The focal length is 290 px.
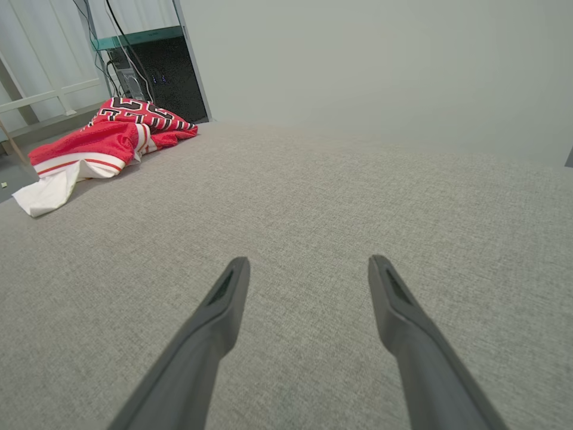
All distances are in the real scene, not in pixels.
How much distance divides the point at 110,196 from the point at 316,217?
230 millimetres

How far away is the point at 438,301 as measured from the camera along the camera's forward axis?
0.148m

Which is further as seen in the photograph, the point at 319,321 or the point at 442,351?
the point at 319,321

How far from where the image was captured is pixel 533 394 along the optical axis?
108 mm

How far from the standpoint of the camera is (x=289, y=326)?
0.151 metres

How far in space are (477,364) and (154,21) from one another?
2.325 metres

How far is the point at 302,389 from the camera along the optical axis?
0.415ft

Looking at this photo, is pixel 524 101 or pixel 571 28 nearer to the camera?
pixel 571 28

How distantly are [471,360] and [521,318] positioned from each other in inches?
1.46

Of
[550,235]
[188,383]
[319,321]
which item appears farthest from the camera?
[550,235]

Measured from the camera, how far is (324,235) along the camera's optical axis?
0.204 meters

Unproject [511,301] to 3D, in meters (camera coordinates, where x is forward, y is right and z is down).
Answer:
(0.141, 0.113, 0.043)

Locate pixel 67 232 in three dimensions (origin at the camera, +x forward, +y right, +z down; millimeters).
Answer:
(275, -198, 15)

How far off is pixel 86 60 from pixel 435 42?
2.229m

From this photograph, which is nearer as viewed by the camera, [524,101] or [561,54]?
[561,54]

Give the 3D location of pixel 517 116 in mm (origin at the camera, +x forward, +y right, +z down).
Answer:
(471, 389, -167)

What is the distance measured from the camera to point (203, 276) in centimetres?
19.2

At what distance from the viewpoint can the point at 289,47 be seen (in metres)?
0.677

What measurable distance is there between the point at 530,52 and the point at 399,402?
21.72 inches

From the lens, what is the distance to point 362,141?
369 mm

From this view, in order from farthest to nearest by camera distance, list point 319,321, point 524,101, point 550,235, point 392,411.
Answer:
point 524,101 → point 550,235 → point 319,321 → point 392,411

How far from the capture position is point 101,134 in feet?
1.241

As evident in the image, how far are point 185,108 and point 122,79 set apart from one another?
33.7 centimetres
